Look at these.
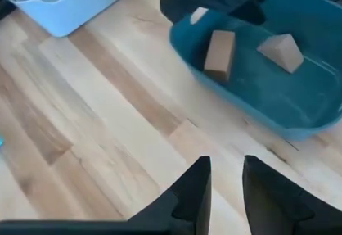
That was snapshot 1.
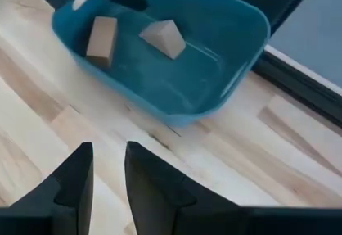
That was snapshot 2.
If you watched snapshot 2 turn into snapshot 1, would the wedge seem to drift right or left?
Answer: Right.
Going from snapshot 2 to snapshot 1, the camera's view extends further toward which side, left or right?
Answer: Left.
